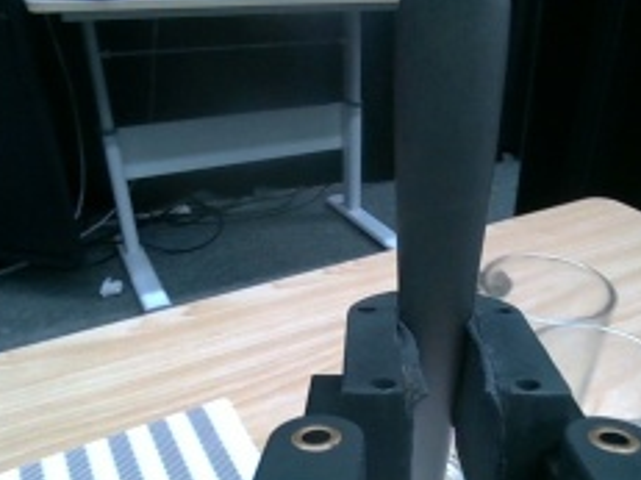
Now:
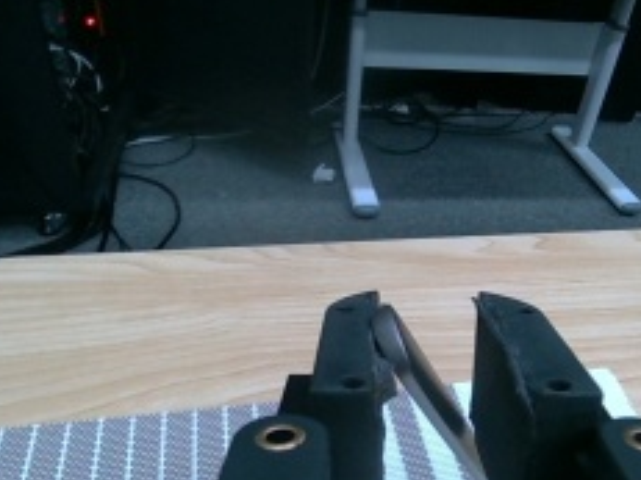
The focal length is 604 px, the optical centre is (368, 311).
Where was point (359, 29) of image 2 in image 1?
[112, 147]
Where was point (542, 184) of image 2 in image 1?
[325, 250]
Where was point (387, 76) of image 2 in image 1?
[155, 183]
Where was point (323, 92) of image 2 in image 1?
[97, 212]
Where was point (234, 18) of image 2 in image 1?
out of view
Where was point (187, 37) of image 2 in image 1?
out of view
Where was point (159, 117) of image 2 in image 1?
out of view
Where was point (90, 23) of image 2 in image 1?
out of view
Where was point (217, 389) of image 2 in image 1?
out of view
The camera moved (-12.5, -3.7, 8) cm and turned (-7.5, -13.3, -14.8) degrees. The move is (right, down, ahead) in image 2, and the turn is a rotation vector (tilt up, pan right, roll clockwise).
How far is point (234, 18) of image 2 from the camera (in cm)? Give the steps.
Match in image 1: out of view, so can't triangulate
Estimated depth ~ 140.9 cm
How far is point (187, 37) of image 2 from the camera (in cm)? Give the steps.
Match in image 1: out of view, so can't triangulate
Estimated depth ~ 151.1 cm
